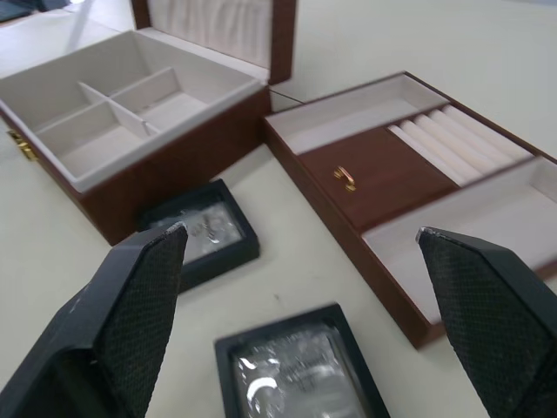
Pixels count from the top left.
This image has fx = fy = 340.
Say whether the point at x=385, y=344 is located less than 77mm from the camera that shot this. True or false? false
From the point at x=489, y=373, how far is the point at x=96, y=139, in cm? 35.7cm or so.
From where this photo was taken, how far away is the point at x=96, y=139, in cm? I'd estimate 33.2cm.
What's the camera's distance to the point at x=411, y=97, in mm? It's about 328mm away.
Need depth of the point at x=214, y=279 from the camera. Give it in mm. I'd say 217mm.
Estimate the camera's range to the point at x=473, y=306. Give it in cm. Somewhere near 7.7cm.
